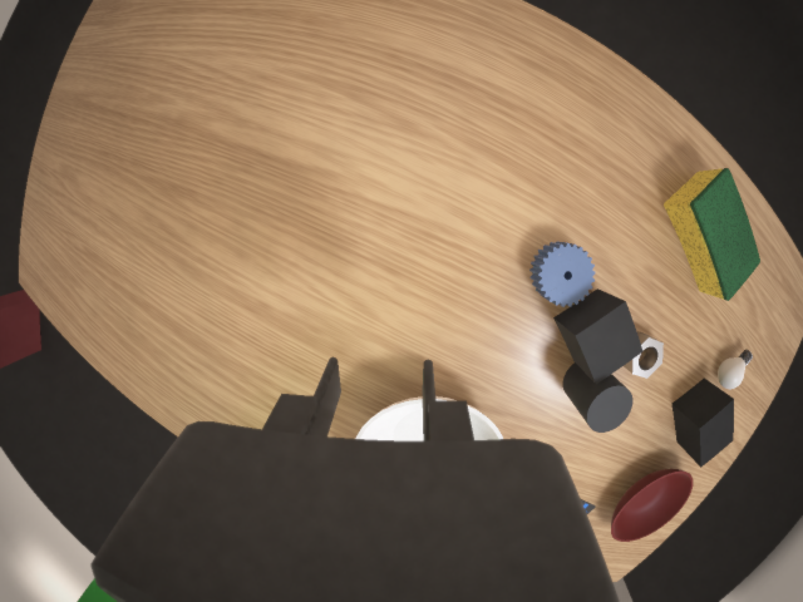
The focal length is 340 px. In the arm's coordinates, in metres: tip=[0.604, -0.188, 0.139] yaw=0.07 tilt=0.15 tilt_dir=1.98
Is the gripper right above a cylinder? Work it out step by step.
Cylinder: at (597, 399)
Going straight down, the gripper lands at: (397, 327)
Gap right in the image ~ 0.139 m
Gap up in the image ~ -0.034 m
Image right, in the arm's axes = (cos(yaw), sin(yaw)) = (cos(0.07), sin(0.07)) = (0.998, 0.070)
Image up, in the arm's axes = (-sin(yaw), cos(yaw)) = (-0.070, 0.998)
Move = gap right * image right + gap up * image up = 0.139 * (0.998, 0.070) + (-0.034) * (-0.070, 0.998) = (0.141, -0.024) m
Goal = tip + move = (0.604, -0.188) + (0.141, -0.024) = (0.745, -0.212) m
Length of the move = sqrt(0.141**2 + (-0.024)**2) = 0.143 m
Lined up (within 0.02 m)? 0.143 >= 0.02, so no
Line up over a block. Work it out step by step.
Block: at (600, 334)
Going straight down, the gripper lands at: (397, 327)
Gap right in the image ~ 0.135 m
Gap up in the image ~ 0.010 m, after correcting for the viewing angle (in raw pixels, the point is below the landing spot)
Image right, in the arm's axes = (cos(yaw), sin(yaw)) = (cos(0.07), sin(0.07)) = (0.998, 0.070)
Image up, in the arm's axes = (-sin(yaw), cos(yaw)) = (-0.070, 0.998)
Move = gap right * image right + gap up * image up = 0.135 * (0.998, 0.070) + 0.010 * (-0.070, 0.998) = (0.134, 0.019) m
Goal = tip + move = (0.604, -0.188) + (0.134, 0.019) = (0.738, -0.169) m
Length of the move = sqrt(0.134**2 + 0.019**2) = 0.135 m
Lined up before moving (within 0.02 m)? 0.135 >= 0.02, so no
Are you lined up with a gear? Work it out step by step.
Gear: at (555, 274)
Going straight down, the gripper lands at: (397, 327)
Gap right in the image ~ 0.106 m
Gap up in the image ~ 0.045 m
Image right, in the arm's axes = (cos(yaw), sin(yaw)) = (cos(0.07), sin(0.07)) = (0.998, 0.070)
Image up, in the arm's axes = (-sin(yaw), cos(yaw)) = (-0.070, 0.998)
Move = gap right * image right + gap up * image up = 0.106 * (0.998, 0.070) + 0.045 * (-0.070, 0.998) = (0.103, 0.052) m
Goal = tip + move = (0.604, -0.188) + (0.103, 0.052) = (0.707, -0.136) m
Length of the move = sqrt(0.103**2 + 0.052**2) = 0.115 m
Lined up (within 0.02 m)? 0.115 >= 0.02, so no
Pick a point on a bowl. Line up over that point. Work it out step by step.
Bowl: at (650, 504)
Going straight down, the gripper lands at: (397, 327)
Gap right in the image ~ 0.295 m
Gap up in the image ~ -0.218 m
Image right, in the arm's axes = (cos(yaw), sin(yaw)) = (cos(0.07), sin(0.07)) = (0.998, 0.070)
Image up, in the arm's axes = (-sin(yaw), cos(yaw)) = (-0.070, 0.998)
Move = gap right * image right + gap up * image up = 0.295 * (0.998, 0.070) + (-0.218) * (-0.070, 0.998) = (0.310, -0.197) m
Goal = tip + move = (0.604, -0.188) + (0.310, -0.197) = (0.914, -0.385) m
Length of the move = sqrt(0.310**2 + (-0.197)**2) = 0.367 m
Lined up before moving (within 0.02 m)? 0.367 >= 0.02, so no
